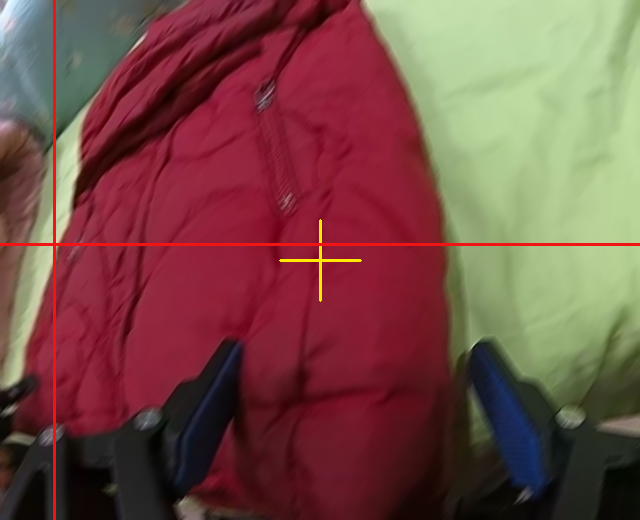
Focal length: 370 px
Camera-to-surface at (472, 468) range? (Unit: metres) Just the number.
0.108

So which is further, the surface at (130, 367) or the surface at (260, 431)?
surface at (130, 367)

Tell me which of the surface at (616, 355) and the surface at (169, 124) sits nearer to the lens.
surface at (616, 355)

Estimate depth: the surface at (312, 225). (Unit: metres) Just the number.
0.127

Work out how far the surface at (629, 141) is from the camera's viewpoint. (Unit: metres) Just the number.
0.100

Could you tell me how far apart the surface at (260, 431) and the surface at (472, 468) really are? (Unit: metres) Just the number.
0.076

